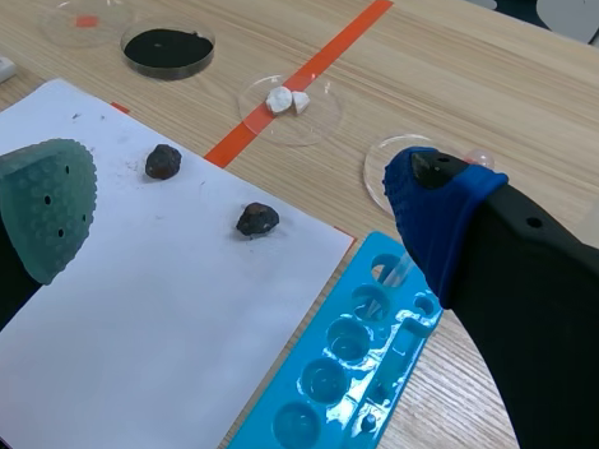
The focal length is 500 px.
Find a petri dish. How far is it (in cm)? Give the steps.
Position in the image: (92, 21)
Edge pixels: (40, 21), (131, 21)
Apparent size = 131 − 40 = 91 px
Actual size ≈ 9.2 cm
Depth = focal length × actual size / apparent size = 500 × 9.2 / 91 = 50.5 cm
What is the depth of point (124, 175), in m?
0.374
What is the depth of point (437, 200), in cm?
10.1
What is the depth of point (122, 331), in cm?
29.4
